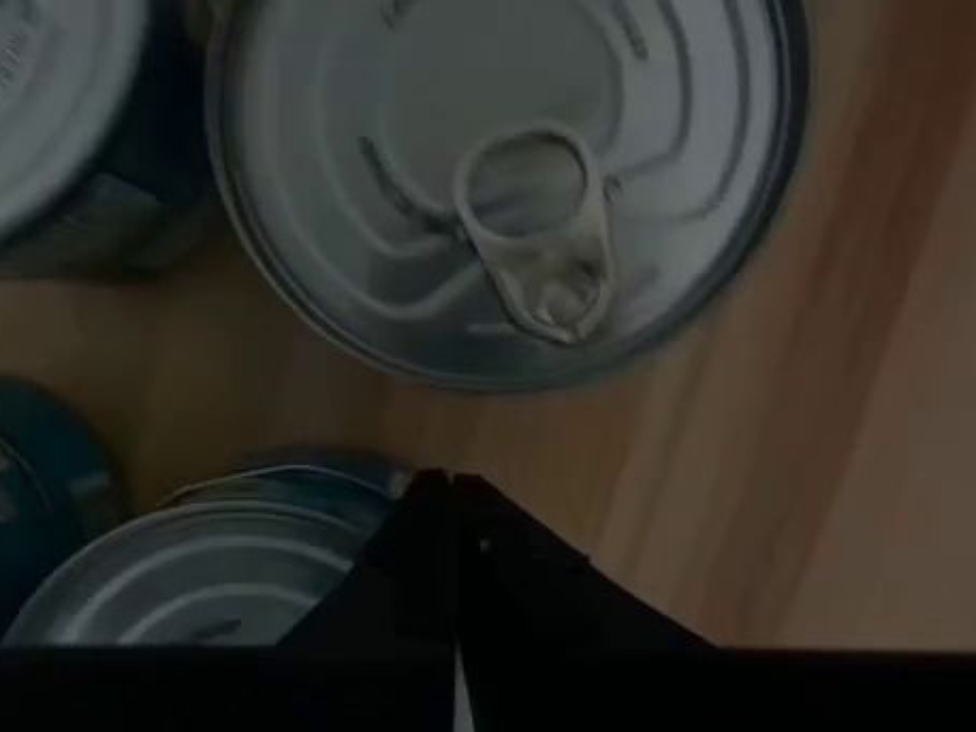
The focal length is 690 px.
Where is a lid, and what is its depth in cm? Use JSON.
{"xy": [387, 94], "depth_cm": 10.4}
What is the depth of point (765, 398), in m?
0.20
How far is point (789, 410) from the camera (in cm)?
20.2
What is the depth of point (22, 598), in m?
0.12
